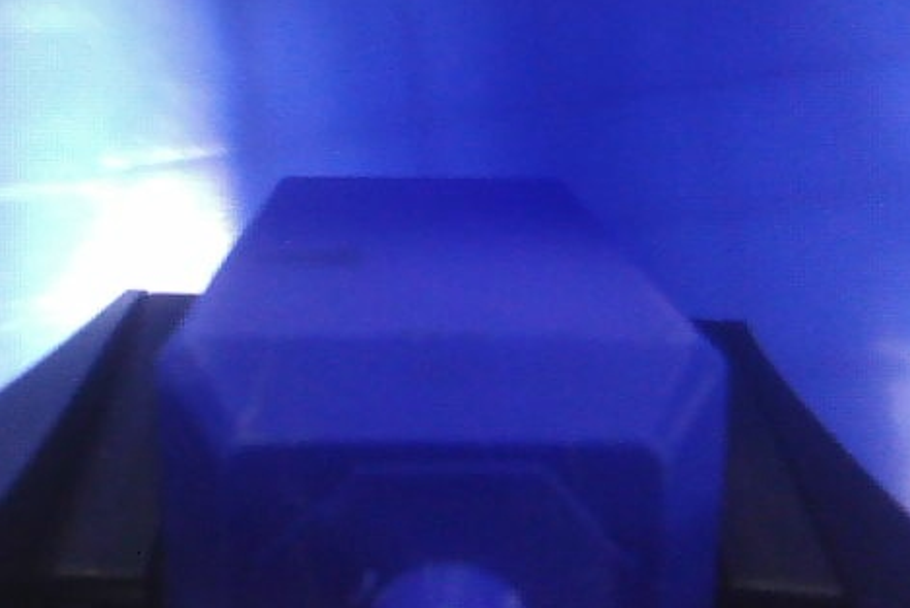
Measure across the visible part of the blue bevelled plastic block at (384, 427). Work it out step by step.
Real size ≈ 4.3 cm
Opposite edges: (163, 427), (722, 427)
Size in the image = 722 − 163 = 559 px
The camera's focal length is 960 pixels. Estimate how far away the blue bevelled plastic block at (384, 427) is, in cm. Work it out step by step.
Depth = focal length × real size / size in the image = 960 × 4.3 / 559 = 7.4 cm
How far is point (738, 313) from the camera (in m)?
0.193
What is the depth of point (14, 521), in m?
0.071
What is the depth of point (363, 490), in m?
0.068
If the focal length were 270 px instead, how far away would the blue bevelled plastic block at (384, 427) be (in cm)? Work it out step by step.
Depth = focal length × real size / size in the image = 270 × 4.3 / 559 = 2.1 cm
